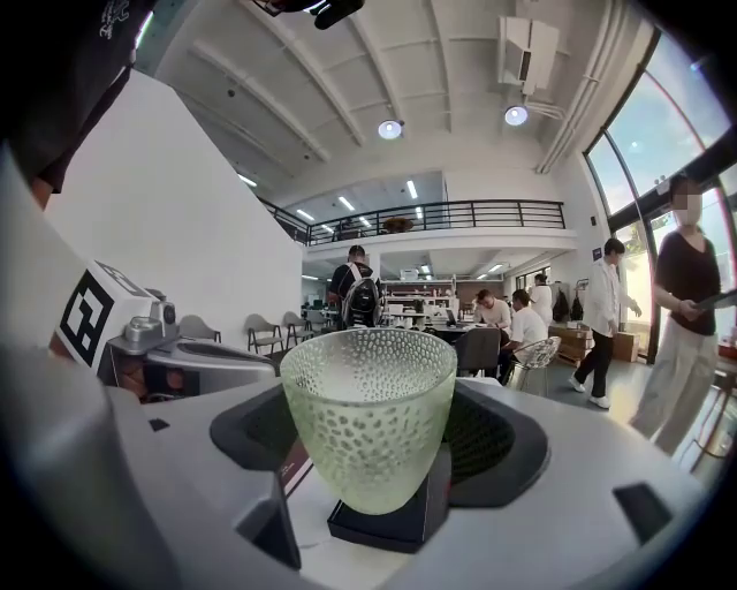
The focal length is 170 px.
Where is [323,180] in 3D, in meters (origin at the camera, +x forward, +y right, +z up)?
(4.808, -1.484, 3.572)

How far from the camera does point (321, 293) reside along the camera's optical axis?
723.9 cm

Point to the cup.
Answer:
[370,414]

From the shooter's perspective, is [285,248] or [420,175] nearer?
[285,248]

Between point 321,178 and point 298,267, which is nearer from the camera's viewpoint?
point 298,267

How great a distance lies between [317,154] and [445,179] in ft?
12.684

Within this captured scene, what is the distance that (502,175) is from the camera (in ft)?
10.983

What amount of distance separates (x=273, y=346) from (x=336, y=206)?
202.90 inches

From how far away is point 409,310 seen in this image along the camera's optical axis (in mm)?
4201

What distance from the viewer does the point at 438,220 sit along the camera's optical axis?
13.445 feet

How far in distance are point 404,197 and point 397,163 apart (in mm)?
1304

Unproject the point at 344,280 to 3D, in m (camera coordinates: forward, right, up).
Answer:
(1.477, -0.217, 0.114)

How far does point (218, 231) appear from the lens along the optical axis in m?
1.676

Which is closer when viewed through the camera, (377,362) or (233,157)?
(377,362)

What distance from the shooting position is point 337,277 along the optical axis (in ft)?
4.937

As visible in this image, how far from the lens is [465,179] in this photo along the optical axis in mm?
3732

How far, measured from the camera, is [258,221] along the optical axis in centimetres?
227.0

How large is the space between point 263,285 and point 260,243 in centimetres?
63.7
